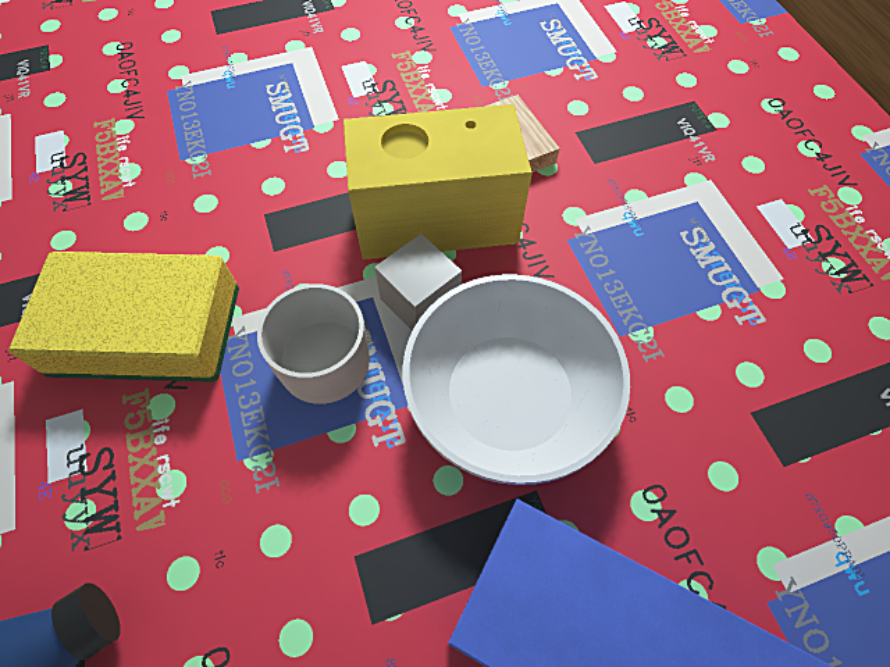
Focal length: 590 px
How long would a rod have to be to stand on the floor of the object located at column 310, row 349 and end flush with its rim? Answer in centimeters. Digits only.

3.9

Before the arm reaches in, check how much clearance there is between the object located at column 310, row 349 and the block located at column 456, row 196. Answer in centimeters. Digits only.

4.8

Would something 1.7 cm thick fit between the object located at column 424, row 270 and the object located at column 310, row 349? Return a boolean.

true

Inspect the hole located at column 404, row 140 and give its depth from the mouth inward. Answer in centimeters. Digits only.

0.6

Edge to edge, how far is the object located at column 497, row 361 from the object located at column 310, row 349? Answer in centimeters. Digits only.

2.4

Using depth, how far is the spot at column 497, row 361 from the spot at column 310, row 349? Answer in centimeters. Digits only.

11.4

